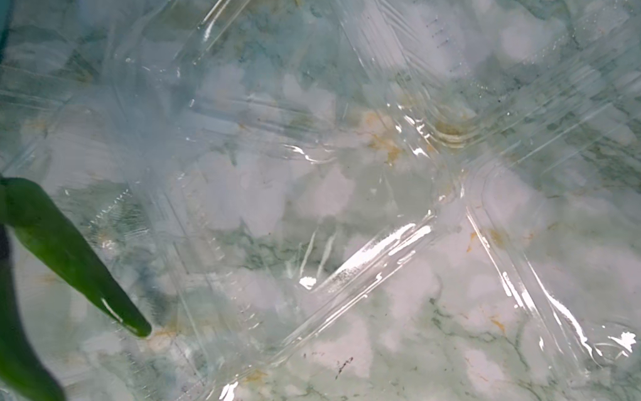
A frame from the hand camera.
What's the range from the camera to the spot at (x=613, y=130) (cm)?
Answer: 17.7 centimeters
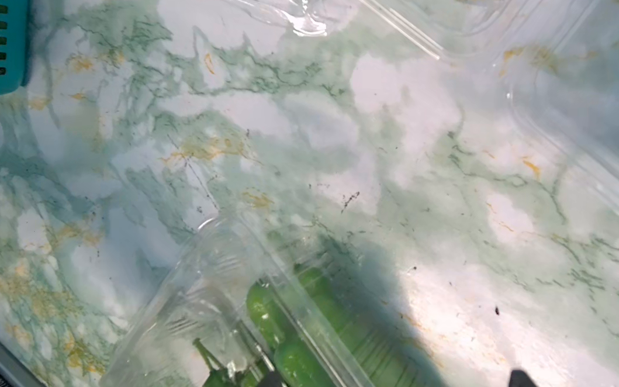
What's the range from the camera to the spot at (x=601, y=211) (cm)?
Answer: 13.8 centimeters
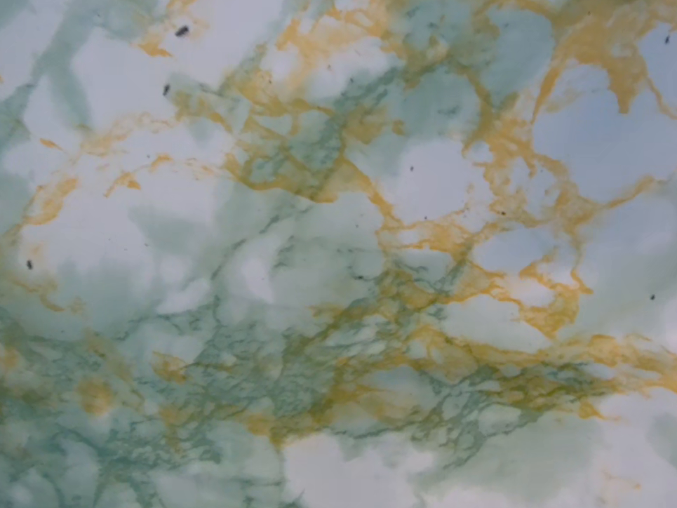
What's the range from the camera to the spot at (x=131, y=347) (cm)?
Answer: 19.0 centimeters
